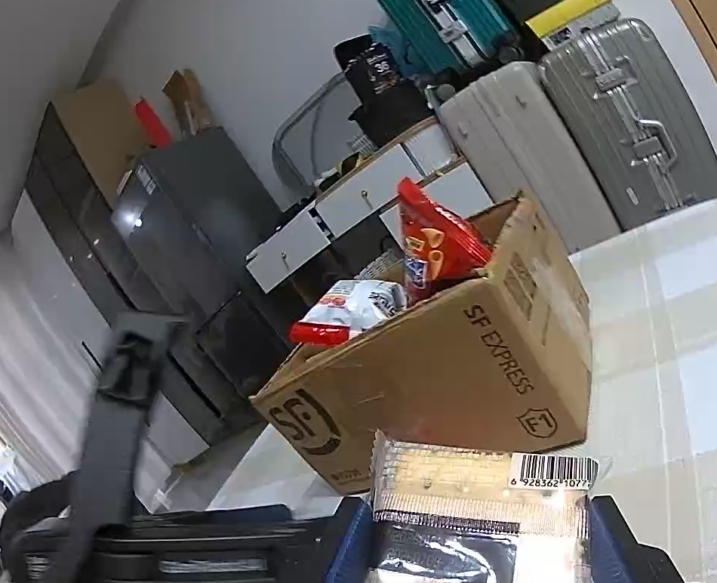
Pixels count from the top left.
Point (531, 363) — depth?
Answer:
It's 0.216 m away.
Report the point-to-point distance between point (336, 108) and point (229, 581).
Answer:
The distance is about 2.176 m.
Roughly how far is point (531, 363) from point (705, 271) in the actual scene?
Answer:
They're about 0.206 m apart.
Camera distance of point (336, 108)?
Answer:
Depth: 2.088 m.
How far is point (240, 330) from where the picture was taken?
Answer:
The camera is 2.372 m from point (240, 330).
